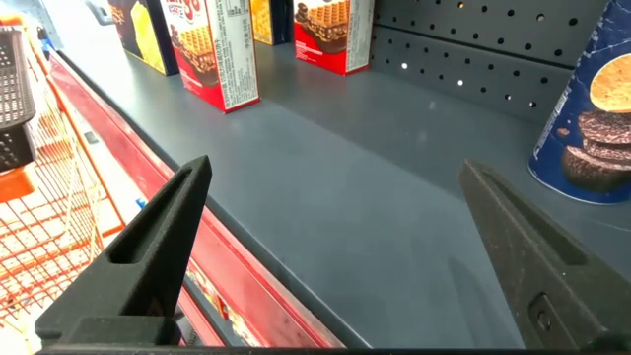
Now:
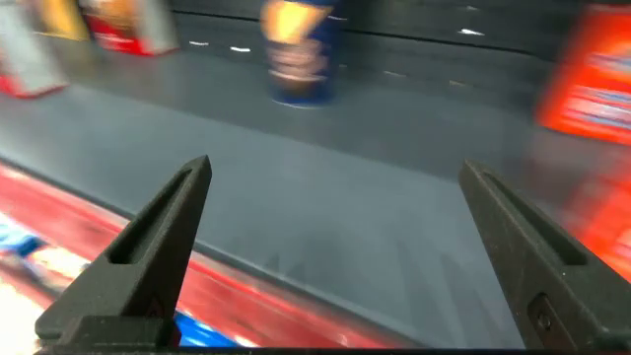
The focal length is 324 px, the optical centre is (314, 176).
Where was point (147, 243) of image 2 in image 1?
on the gripper
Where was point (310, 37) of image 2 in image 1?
out of view
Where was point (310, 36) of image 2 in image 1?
out of view
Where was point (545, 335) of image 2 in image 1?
on the gripper
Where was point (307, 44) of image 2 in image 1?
out of view
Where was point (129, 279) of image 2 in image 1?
on the gripper
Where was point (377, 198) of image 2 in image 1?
out of view
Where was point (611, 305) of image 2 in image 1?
on the gripper
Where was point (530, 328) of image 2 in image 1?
on the gripper
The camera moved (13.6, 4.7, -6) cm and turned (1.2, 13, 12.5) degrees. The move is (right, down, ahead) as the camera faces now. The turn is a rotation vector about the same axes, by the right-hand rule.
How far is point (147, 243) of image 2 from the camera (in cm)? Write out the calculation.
In image 1: it moves with the camera, so can't triangulate
Depth: about 8.5 cm
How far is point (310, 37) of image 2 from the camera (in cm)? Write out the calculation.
In image 1: out of view, so can't triangulate
Depth: about 27.4 cm
